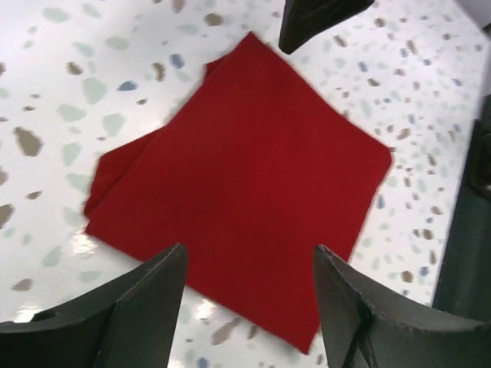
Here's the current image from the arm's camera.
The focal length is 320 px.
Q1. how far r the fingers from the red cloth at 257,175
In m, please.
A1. 0.167 m.

